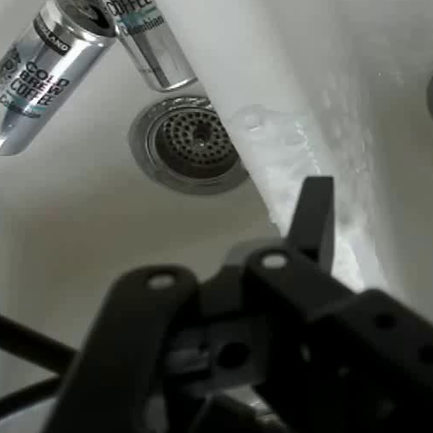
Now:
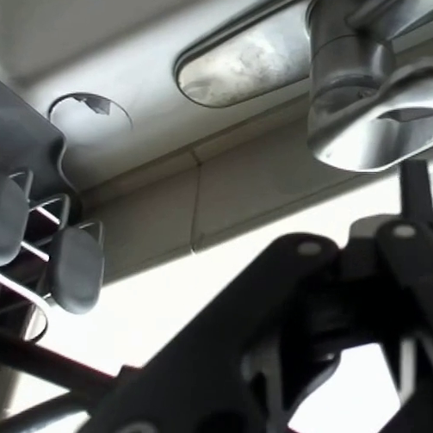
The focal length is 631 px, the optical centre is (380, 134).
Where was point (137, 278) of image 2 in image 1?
out of view
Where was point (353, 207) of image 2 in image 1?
out of view
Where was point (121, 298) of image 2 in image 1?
out of view
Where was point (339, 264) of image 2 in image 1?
on the gripper
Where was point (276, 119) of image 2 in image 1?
out of view
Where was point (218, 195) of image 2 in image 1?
out of view
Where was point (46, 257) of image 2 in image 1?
out of view
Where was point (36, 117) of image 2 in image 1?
out of view
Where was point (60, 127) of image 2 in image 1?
out of view
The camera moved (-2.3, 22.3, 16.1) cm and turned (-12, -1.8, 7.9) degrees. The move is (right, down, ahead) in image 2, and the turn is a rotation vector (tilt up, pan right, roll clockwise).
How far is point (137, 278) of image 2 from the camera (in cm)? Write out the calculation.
Match in image 1: out of view, so can't triangulate
Depth: about 43.6 cm
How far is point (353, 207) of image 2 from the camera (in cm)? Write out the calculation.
Match in image 1: out of view, so can't triangulate
Depth: about 40.9 cm
